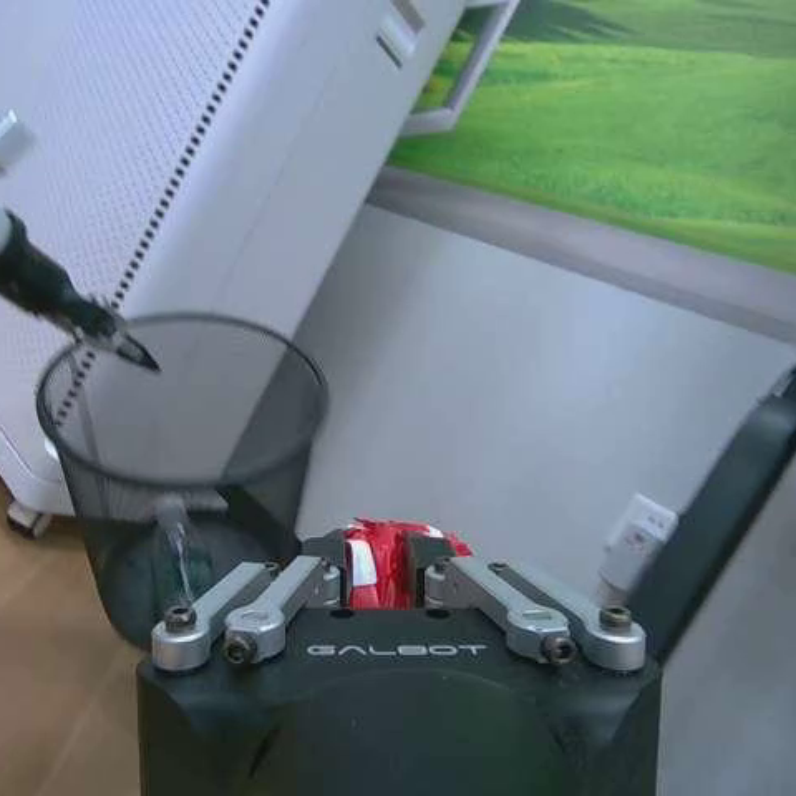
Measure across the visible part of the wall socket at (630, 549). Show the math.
Actual span ≈ 12.6 cm
Edge pixels: (608, 585), (659, 504)
Span in the image = √((659 − 608)² + (585 − 504)²) = 96 px
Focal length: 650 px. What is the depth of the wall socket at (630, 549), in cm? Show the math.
Depth = focal length × actual span ÷ span in the image = 650 × 12.6 ÷ 96 = 85.3 cm
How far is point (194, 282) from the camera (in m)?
0.823
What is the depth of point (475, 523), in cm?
99.6
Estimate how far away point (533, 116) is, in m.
1.100
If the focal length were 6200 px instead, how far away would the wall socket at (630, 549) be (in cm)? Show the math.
Depth = focal length × actual span ÷ span in the image = 6200 × 12.6 ÷ 96 = 813.8 cm
